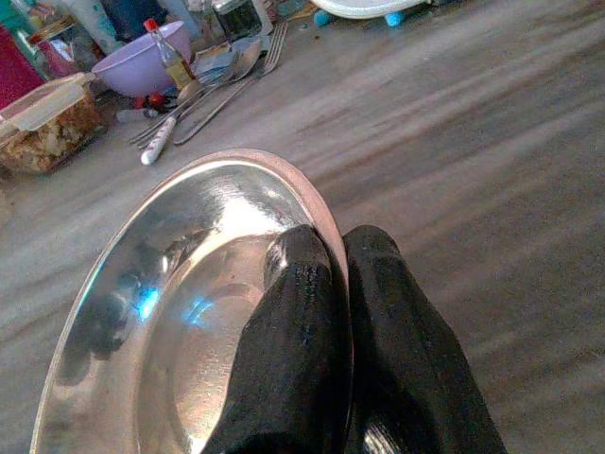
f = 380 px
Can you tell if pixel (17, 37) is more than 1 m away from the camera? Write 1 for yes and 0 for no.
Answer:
0
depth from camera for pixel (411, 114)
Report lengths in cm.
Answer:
~21.9 cm
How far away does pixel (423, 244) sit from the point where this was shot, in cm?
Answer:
~14.6 cm
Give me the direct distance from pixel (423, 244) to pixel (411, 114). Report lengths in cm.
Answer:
~10.3 cm
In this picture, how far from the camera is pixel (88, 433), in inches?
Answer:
~6.0 in
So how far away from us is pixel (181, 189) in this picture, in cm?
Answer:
~16.5 cm
